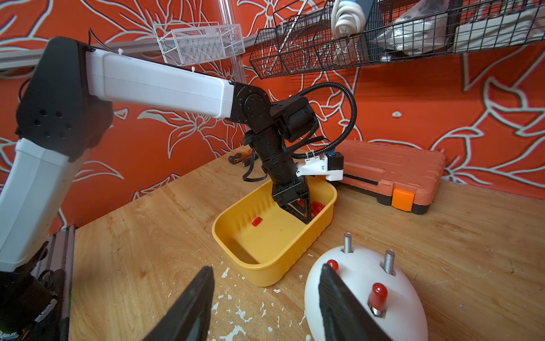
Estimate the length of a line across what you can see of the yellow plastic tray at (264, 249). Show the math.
Physical size: about 17.1 cm
Opposite edges: (256, 189), (304, 252)
Size in the image = sqrt((304 - 256)^2 + (252 - 189)^2) = 79 px
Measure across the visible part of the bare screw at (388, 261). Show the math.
Physical size: about 2.4 cm
Opposite edges: (387, 273), (390, 249)
Size in the image = sqrt((390 - 387)^2 + (273 - 249)^2) = 24 px
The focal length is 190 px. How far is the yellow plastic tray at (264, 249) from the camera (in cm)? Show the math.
Distance = focal length * physical size / size in the image = 190 * 17.1 / 79 = 41.1 cm
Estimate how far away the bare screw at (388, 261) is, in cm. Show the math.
Distance = focal length * physical size / size in the image = 190 * 2.4 / 24 = 19.0 cm
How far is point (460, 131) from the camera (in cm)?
43.7
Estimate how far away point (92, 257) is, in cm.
45.3
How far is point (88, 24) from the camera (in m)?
0.54
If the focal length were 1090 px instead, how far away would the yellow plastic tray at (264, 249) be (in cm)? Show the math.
Distance = focal length * physical size / size in the image = 1090 * 17.1 / 79 = 235.9 cm
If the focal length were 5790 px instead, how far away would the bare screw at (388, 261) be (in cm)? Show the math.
Distance = focal length * physical size / size in the image = 5790 * 2.4 / 24 = 579.0 cm
